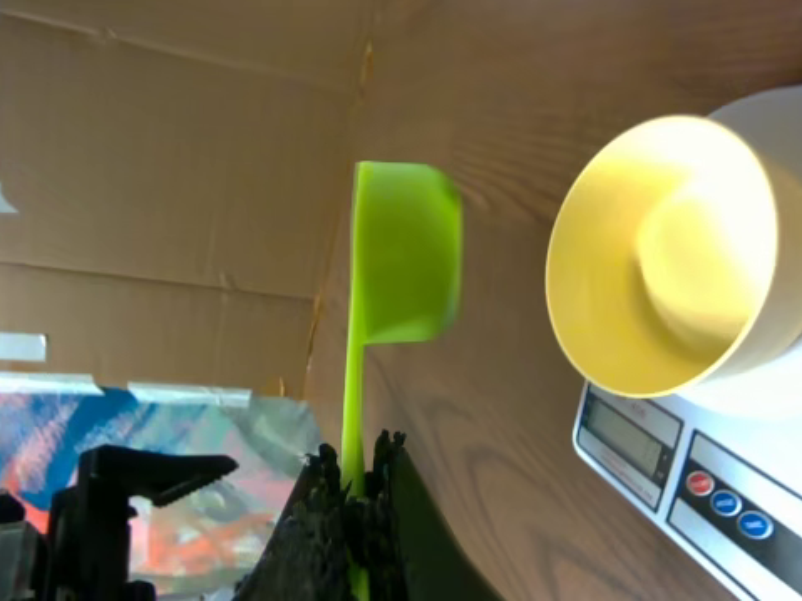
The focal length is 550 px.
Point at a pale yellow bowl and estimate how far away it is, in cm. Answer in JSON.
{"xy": [687, 250], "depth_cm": 24.9}
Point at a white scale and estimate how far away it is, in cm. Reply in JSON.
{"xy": [754, 484], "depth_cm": 23.5}
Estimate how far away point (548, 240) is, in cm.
42.0
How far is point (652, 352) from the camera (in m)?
0.256
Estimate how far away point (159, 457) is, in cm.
32.0
